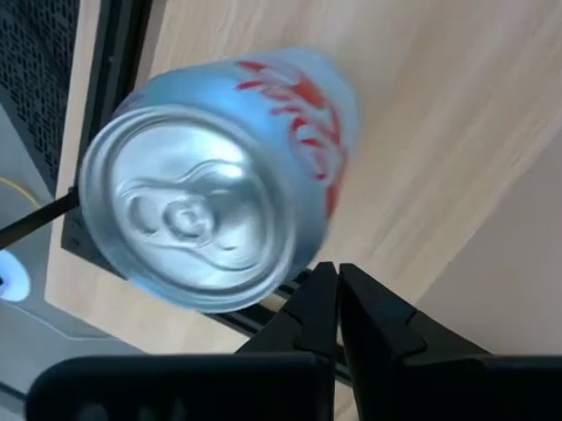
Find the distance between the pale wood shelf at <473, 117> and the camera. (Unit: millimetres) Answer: Depth: 162 mm.
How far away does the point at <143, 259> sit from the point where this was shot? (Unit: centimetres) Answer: About 11.1 cm.
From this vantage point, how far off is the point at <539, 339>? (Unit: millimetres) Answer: Roughly 247 mm from the viewpoint.
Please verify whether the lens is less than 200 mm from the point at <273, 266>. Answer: Yep.
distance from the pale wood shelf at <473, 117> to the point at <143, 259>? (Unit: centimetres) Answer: About 14.5 cm.
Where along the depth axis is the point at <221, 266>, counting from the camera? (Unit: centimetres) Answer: 10.6 cm from the camera.
